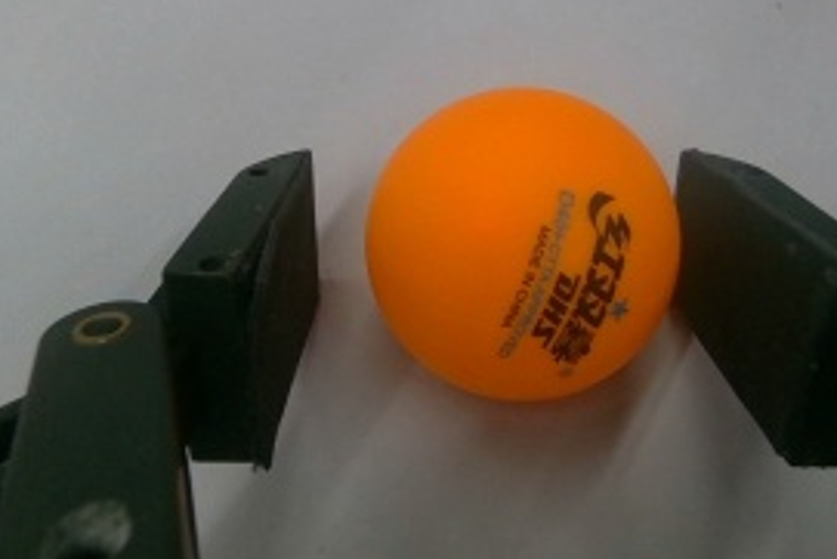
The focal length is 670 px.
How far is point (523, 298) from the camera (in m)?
0.07
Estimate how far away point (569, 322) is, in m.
0.07
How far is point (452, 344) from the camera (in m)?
0.08
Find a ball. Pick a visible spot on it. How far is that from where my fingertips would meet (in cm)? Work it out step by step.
Where the fingertips would meet: at (486, 206), depth ≈ 11.2 cm
Ball: at (523, 245), depth ≈ 7.0 cm
Ahead = object depth - fingertip depth = 7.0 - 11.2 = -4.2 cm
Right of the fingertips ≈ 0.0 cm
Down from the fingertips ≈ 0.3 cm
Total distance = sqrt(ahead^2 + right^2 + down^2) = sqrt((-4.2)^2 + 0.0^2 + 0.3^2) = 4.2 cm
